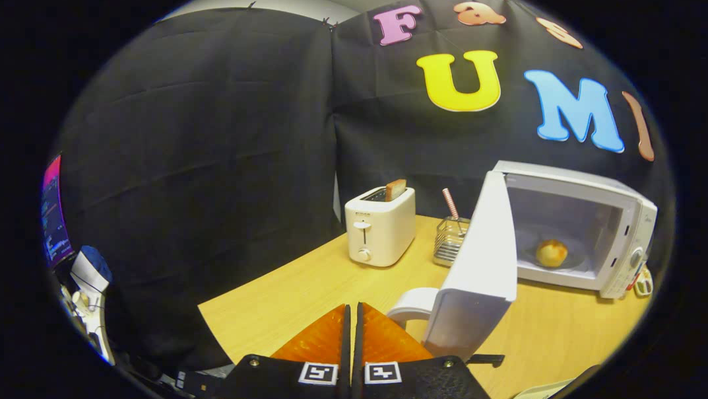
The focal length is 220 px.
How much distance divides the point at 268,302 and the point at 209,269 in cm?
43.0

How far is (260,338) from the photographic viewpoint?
276 millimetres

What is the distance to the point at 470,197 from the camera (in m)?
0.698

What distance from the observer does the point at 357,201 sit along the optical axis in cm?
49.3

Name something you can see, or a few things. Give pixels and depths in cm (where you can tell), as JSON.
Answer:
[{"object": "wire holder", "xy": [451, 240]}, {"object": "turntable plate", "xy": [573, 261]}, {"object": "striped straw", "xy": [451, 203], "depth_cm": 52.8}, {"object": "white microwave", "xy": [590, 238]}, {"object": "wooden table", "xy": [299, 285], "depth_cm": 44.8}, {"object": "white toaster", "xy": [380, 227], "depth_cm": 44.9}]

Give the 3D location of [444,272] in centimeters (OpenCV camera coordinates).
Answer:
(20.4, 18.4, 43.0)

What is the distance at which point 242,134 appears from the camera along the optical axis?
0.679 metres

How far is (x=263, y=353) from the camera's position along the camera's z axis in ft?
0.780

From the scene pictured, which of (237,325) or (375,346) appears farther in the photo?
(237,325)

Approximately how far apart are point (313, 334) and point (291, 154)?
836 millimetres

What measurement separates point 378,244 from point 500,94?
697mm

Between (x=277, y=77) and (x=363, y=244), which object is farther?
(x=277, y=77)

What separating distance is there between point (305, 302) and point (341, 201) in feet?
2.444

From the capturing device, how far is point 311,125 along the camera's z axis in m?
0.882

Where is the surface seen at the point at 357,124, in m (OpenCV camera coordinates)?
(0.013, -0.386, 0.917)

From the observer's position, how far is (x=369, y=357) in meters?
0.072

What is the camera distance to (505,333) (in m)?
0.211

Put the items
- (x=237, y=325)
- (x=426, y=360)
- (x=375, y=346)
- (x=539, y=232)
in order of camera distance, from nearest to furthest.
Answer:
(x=426, y=360) < (x=375, y=346) < (x=237, y=325) < (x=539, y=232)
